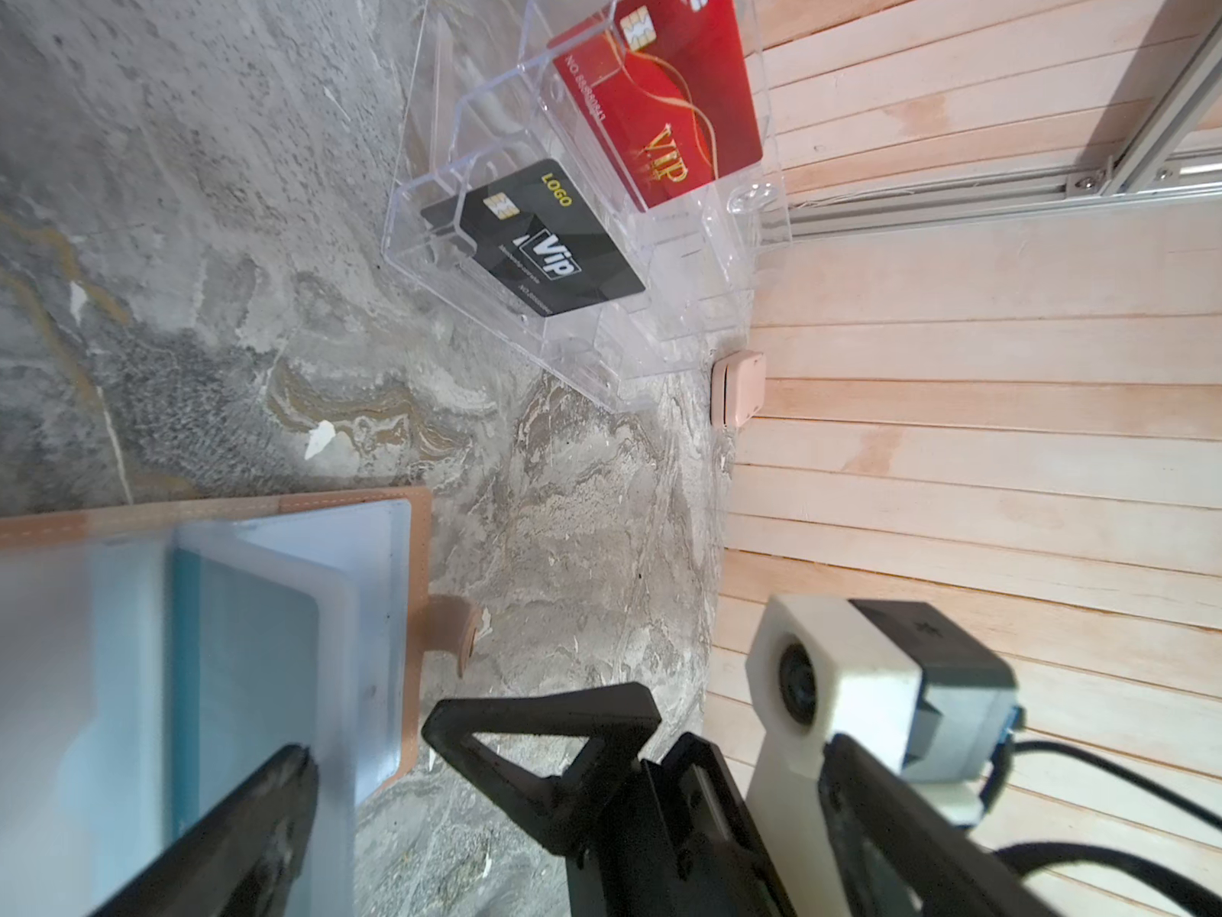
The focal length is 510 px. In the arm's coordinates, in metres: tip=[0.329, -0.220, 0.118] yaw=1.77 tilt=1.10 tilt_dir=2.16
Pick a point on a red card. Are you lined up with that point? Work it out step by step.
Red card: at (657, 78)
Spot straight below the gripper: (252, 641)
Error right in the picture ≈ 0.099 m
Error up in the picture ≈ 0.162 m
Picture right, in the arm's axes = (cos(yaw), sin(yaw)) = (cos(1.77), sin(1.77)) = (-0.198, 0.980)
Picture up, in the arm's axes = (-sin(yaw), cos(yaw)) = (-0.980, -0.198)
Move = error right × picture right + error up × picture up = 0.099 × (-0.198, 0.980) + 0.162 × (-0.980, -0.198) = (-0.178, 0.065) m
Target = tip + move = (0.329, -0.220) + (-0.178, 0.065) = (0.151, -0.155) m
Length of the move = √((-0.178)² + 0.065²) = 0.189 m
Lined up (within 0.02 m)? 0.189 ≥ 0.02, so no
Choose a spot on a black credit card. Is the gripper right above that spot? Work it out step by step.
Black credit card: at (545, 246)
Spot straight below the gripper: (252, 641)
Error right in the picture ≈ 0.096 m
Error up in the picture ≈ 0.116 m
Picture right, in the arm's axes = (cos(yaw), sin(yaw)) = (cos(1.77), sin(1.77)) = (-0.198, 0.980)
Picture up, in the arm's axes = (-sin(yaw), cos(yaw)) = (-0.980, -0.198)
Move = error right × picture right + error up × picture up = 0.096 × (-0.198, 0.980) + 0.116 × (-0.980, -0.198) = (-0.133, 0.071) m
Target = tip + move = (0.329, -0.220) + (-0.133, 0.071) = (0.196, -0.149) m
Length of the move = √((-0.133)² + 0.071²) = 0.151 m
Lined up (within 0.02 m)? 0.151 ≥ 0.02, so no
